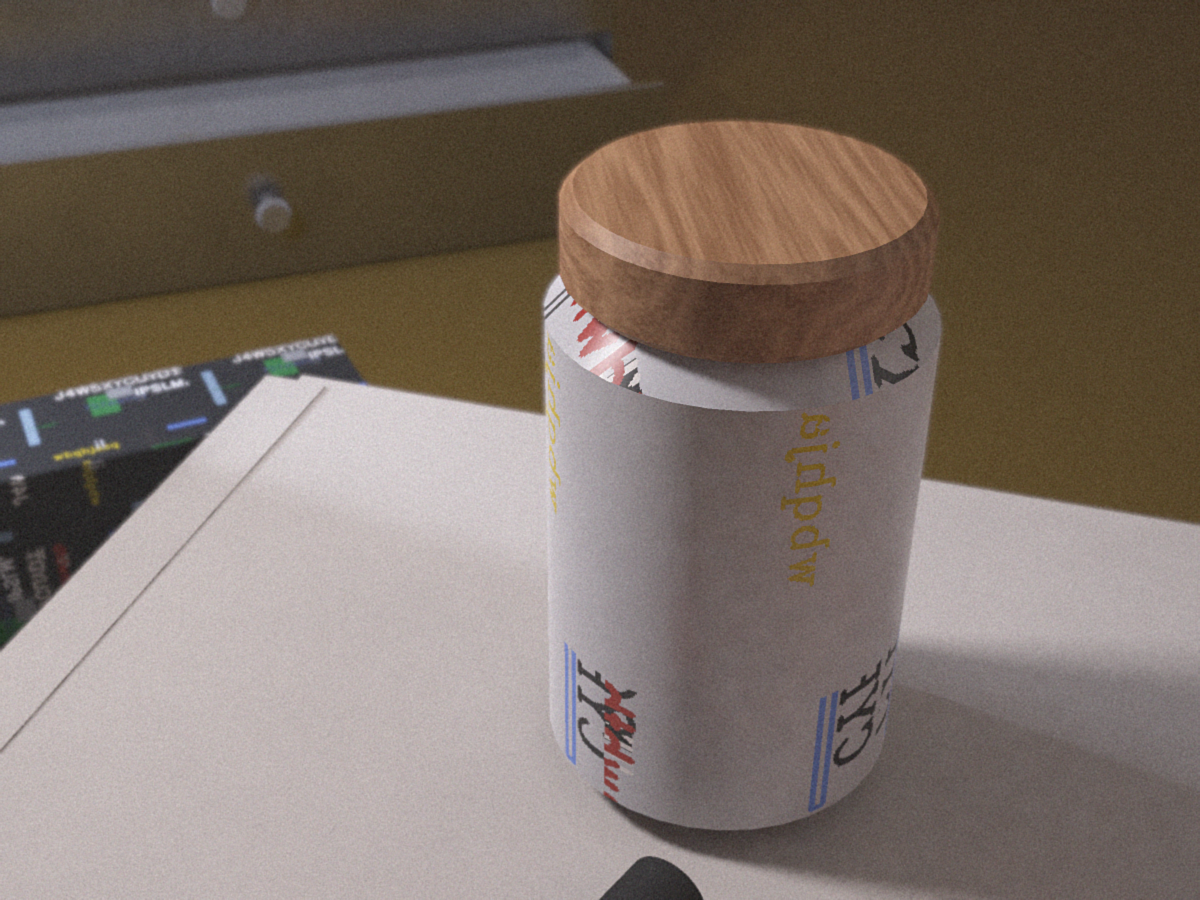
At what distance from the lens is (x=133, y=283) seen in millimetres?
1302

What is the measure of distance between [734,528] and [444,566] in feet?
0.378

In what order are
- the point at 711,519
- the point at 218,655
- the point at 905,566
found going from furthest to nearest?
the point at 218,655, the point at 905,566, the point at 711,519

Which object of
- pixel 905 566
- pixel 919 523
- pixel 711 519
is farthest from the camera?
pixel 919 523

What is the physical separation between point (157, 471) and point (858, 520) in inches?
17.33

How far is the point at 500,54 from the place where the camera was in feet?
4.983

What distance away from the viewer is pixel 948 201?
1495mm

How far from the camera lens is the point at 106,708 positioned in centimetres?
29.3

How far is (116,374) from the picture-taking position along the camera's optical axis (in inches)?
47.79

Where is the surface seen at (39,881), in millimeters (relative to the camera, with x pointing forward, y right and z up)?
(258, -91, -70)

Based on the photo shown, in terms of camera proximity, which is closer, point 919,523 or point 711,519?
point 711,519

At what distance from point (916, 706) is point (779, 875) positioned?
0.050 metres

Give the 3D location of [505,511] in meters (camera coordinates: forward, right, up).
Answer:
(0.346, -0.021, -0.013)

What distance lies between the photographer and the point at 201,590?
0.322 m

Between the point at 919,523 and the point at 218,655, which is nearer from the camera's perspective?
the point at 218,655

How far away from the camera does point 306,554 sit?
333mm

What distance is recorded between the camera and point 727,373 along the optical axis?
0.715 ft

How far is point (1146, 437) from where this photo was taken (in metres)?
1.148

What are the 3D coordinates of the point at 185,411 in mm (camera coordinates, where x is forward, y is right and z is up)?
(636, -166, 15)

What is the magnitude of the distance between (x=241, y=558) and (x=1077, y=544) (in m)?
0.176

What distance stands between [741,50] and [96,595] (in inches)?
64.23

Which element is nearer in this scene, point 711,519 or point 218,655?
point 711,519

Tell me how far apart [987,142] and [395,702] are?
1439mm
